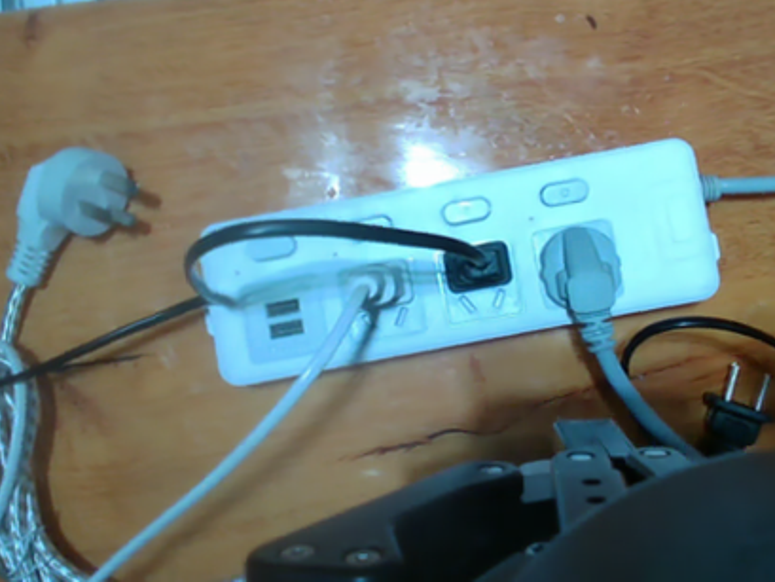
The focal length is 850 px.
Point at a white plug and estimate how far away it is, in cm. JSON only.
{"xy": [76, 194], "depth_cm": 36.6}
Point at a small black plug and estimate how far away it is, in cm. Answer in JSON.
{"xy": [738, 419], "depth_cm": 36.9}
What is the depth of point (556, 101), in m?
0.396
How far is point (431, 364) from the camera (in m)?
0.389
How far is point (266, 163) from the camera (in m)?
0.396
